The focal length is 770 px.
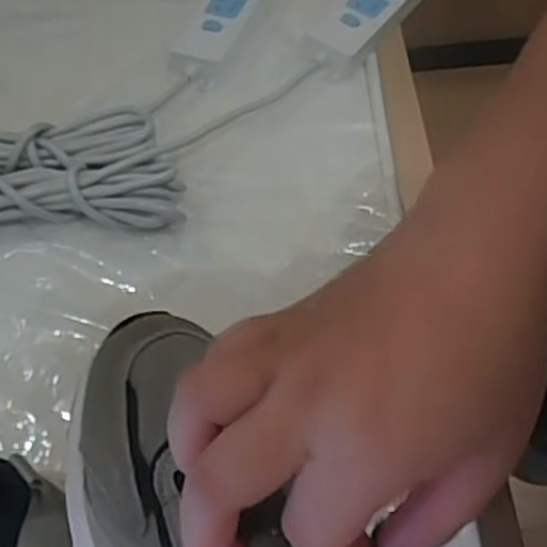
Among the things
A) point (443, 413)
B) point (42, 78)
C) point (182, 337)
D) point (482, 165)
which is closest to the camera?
point (443, 413)

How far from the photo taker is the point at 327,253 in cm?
60.9

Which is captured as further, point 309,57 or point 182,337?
point 309,57

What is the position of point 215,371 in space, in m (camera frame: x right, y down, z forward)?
(-0.019, 0.032, 0.252)

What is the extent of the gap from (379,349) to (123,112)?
46.9 cm

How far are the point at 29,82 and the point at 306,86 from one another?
10.31 inches

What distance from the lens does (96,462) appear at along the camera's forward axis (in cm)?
32.5

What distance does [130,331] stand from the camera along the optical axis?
0.353 metres

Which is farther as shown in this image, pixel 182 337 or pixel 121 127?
pixel 121 127

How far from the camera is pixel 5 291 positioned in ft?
1.973

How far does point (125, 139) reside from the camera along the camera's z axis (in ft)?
2.062

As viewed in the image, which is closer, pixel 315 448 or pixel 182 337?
pixel 315 448

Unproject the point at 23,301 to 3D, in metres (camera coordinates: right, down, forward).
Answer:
(-0.194, 0.022, 0.596)

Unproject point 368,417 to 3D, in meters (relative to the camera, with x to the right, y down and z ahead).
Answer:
(0.028, 0.042, 0.222)

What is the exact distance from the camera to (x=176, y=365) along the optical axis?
336 mm

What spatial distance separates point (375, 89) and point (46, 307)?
0.361 metres

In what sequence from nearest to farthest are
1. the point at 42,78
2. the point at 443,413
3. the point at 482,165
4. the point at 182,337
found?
1. the point at 443,413
2. the point at 482,165
3. the point at 182,337
4. the point at 42,78

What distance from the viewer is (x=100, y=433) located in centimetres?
32.9

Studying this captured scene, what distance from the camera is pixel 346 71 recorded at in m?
0.716

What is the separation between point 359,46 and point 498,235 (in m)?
0.507

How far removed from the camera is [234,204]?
63.2cm

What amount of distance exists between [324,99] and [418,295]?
0.495m

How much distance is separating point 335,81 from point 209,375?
51.6 centimetres
